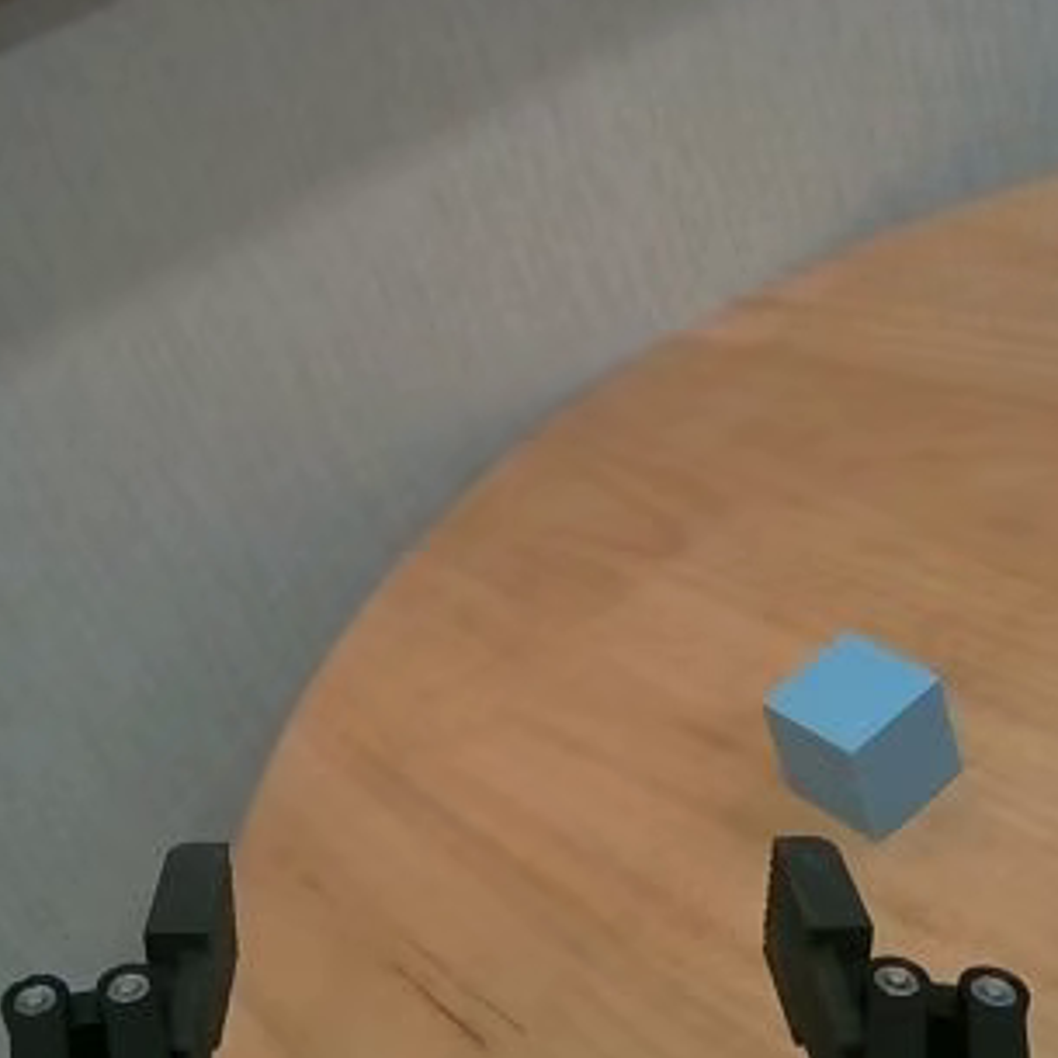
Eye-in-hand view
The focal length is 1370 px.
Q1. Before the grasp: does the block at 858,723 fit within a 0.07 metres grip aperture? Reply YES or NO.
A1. YES

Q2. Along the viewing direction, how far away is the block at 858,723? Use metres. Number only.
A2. 0.311

